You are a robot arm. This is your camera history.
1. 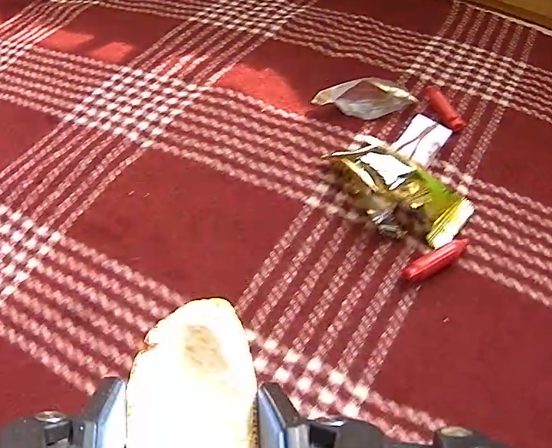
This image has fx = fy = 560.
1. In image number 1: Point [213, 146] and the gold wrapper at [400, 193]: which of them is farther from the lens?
point [213, 146]
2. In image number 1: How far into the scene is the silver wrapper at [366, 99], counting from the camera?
390 mm
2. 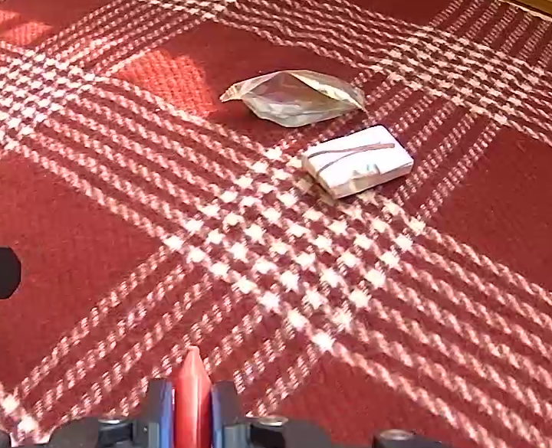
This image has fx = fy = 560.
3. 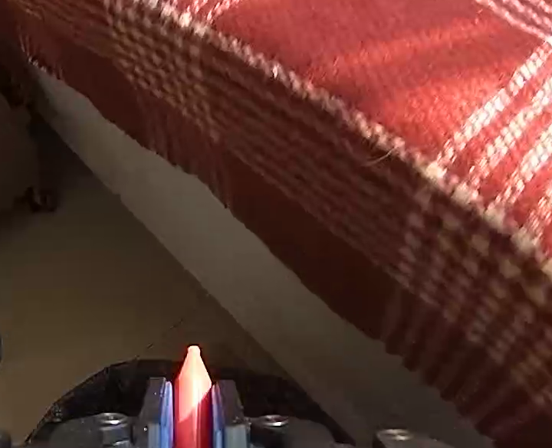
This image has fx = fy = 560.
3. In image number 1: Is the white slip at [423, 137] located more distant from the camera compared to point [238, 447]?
yes
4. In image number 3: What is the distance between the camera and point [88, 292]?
961 mm
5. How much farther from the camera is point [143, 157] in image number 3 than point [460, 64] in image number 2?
353 mm
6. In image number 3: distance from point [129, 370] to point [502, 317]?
319 mm
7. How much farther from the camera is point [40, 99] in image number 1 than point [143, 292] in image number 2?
211 mm
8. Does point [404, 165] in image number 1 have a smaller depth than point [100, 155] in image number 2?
no
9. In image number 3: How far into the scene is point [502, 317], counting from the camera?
196 mm
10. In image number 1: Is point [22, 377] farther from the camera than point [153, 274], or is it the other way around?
point [153, 274]
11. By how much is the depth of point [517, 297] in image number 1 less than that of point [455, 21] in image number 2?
63 mm
